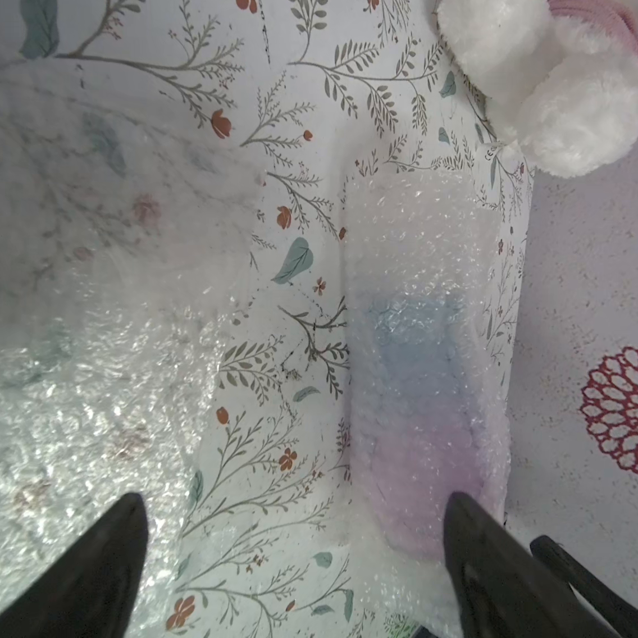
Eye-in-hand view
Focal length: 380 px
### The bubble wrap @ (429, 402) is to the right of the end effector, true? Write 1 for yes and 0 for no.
1

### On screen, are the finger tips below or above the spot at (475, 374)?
below

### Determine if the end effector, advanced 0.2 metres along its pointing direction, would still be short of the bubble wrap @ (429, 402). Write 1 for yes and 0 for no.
0

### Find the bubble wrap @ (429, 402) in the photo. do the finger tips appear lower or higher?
lower

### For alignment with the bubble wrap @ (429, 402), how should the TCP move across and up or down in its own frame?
right by 0.082 metres, then down by 0.076 metres

